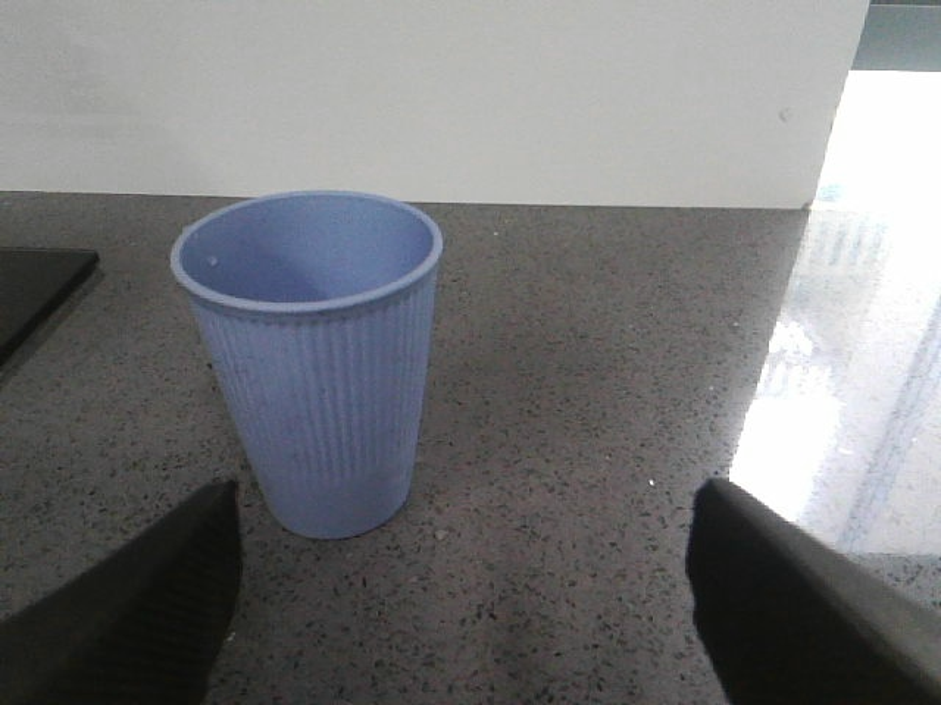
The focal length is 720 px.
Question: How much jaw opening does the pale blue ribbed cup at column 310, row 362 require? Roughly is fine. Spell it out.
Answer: seven centimetres

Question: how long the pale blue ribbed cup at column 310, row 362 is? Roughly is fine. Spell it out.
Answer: twelve centimetres

